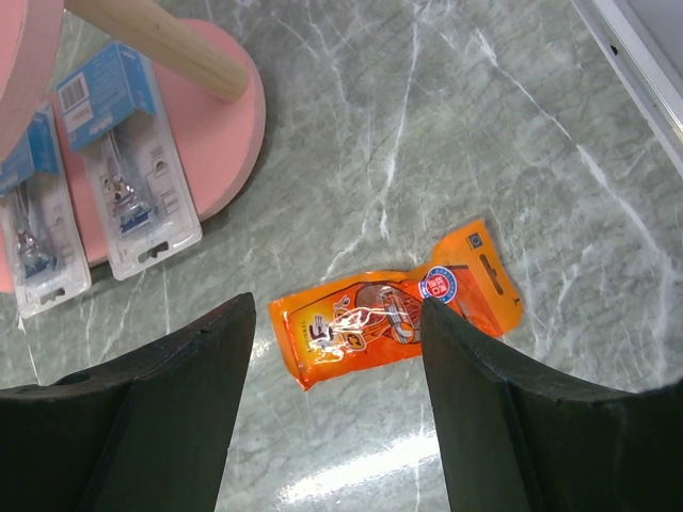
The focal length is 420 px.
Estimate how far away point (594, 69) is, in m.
0.269
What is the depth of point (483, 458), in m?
0.077
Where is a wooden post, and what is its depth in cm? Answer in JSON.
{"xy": [136, 21], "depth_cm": 23.7}
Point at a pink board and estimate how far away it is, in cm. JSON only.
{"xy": [219, 136], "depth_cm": 33.9}
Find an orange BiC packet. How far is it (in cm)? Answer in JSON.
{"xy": [356, 322], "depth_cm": 29.9}
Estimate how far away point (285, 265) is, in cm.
34.5
